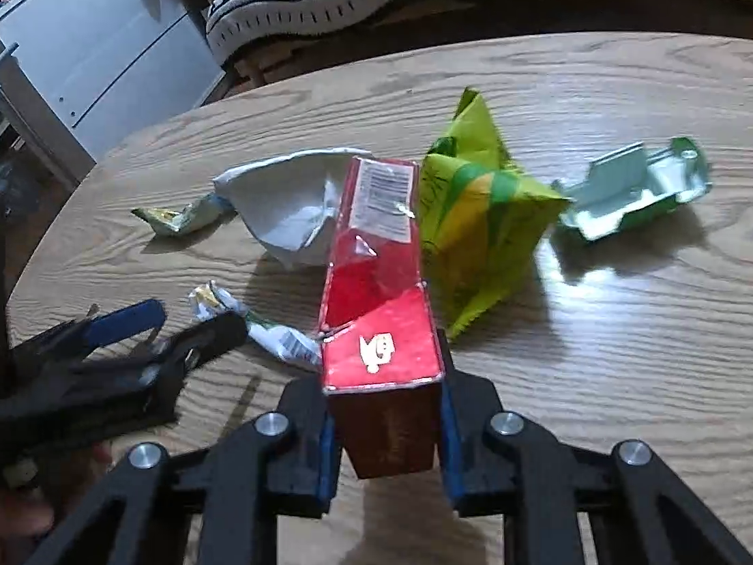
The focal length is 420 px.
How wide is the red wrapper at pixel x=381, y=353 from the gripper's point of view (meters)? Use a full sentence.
The real width of the red wrapper at pixel x=381, y=353 is roughly 0.026 m.
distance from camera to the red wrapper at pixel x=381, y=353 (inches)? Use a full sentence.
The z-distance from the camera to the red wrapper at pixel x=381, y=353 is 3.5 in.
